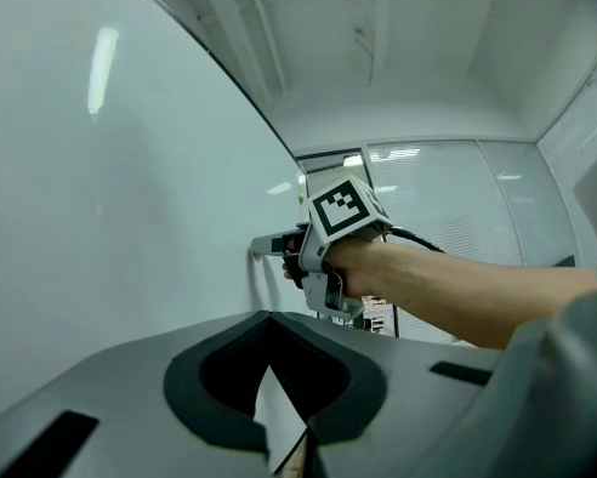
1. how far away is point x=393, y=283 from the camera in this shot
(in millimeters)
I'd say 185 mm.
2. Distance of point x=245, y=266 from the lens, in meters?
Looks like 0.289 m.
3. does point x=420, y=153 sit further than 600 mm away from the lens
yes
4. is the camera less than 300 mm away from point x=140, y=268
yes
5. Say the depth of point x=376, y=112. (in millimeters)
I'd say 1571 mm.
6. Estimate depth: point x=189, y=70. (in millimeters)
Roughly 195 mm.
